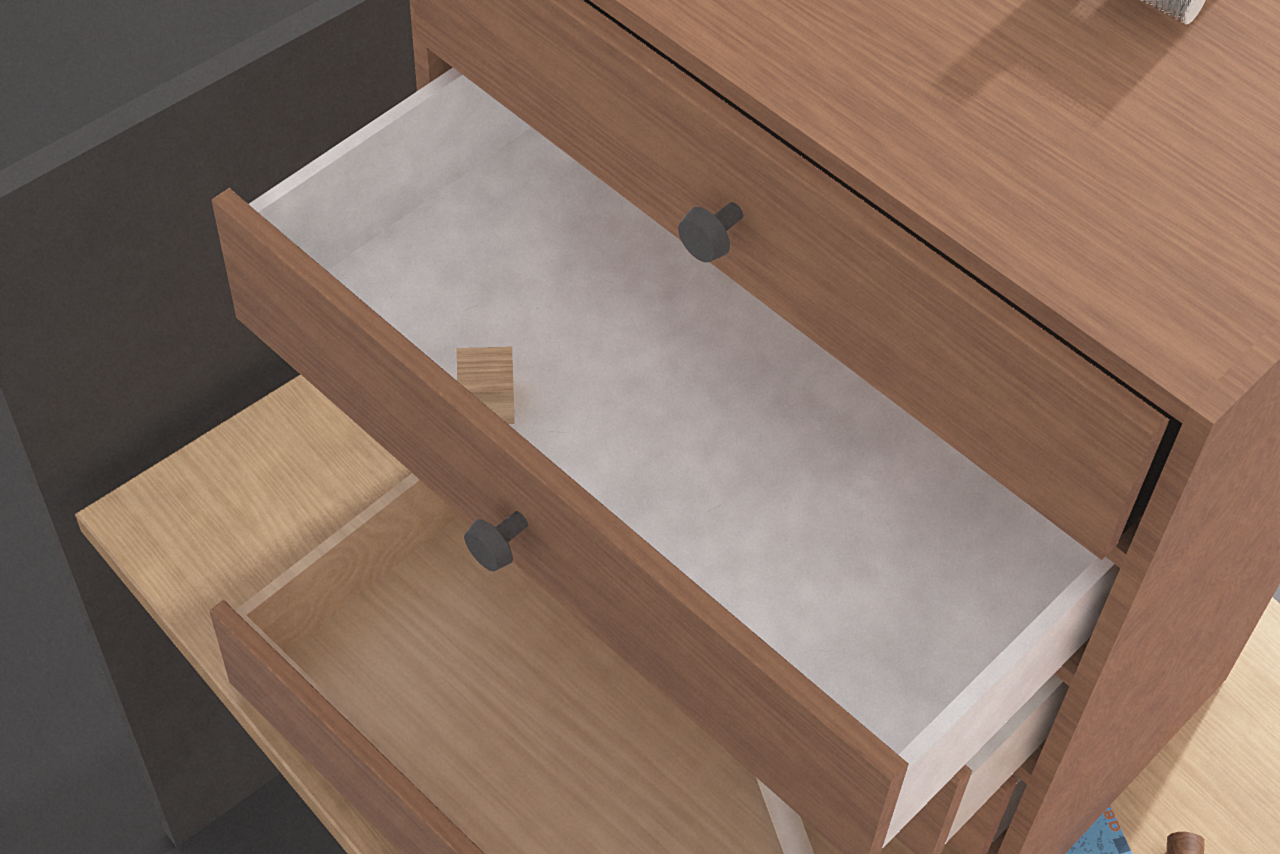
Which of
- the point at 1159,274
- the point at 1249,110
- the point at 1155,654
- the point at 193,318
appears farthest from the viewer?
the point at 193,318

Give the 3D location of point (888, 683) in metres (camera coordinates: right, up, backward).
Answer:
(0.125, -0.130, -1.023)

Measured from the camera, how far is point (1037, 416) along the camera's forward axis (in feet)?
2.96

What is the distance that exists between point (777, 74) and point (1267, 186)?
228mm

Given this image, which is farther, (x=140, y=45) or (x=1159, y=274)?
(x=140, y=45)

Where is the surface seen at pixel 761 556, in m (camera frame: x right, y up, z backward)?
(0.064, -0.068, -1.064)

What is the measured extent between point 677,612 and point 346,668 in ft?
1.73

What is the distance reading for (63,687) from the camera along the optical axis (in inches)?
83.89

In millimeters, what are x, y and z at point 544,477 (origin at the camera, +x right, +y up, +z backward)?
(-46, -24, -969)

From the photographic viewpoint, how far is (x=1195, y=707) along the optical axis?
1.41m

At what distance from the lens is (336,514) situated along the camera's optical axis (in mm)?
1506

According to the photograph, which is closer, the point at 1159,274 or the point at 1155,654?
the point at 1159,274

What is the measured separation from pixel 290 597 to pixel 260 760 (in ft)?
2.33

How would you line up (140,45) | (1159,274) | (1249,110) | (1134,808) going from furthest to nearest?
(140,45) > (1134,808) > (1249,110) > (1159,274)

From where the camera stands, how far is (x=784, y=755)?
95.1 centimetres

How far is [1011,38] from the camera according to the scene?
37.98 inches

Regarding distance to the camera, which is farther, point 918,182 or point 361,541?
point 361,541

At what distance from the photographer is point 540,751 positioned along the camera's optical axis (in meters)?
1.38

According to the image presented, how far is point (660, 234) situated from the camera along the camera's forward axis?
119.0 cm

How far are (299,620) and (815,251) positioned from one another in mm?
592

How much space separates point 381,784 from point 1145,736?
488 millimetres

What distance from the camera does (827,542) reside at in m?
1.07

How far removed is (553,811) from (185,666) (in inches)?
22.72
